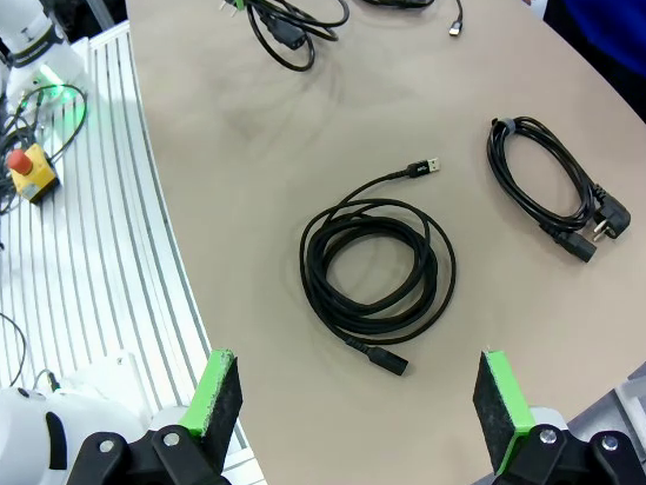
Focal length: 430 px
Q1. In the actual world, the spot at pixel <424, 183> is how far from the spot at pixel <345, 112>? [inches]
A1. about 5.1 in

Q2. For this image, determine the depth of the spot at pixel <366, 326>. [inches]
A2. about 14.2 in

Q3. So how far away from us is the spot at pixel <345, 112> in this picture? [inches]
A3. about 18.9 in

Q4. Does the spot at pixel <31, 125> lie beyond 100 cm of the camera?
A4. no

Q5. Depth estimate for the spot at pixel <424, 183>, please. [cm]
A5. about 42.9 cm

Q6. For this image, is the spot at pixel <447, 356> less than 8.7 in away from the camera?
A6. no

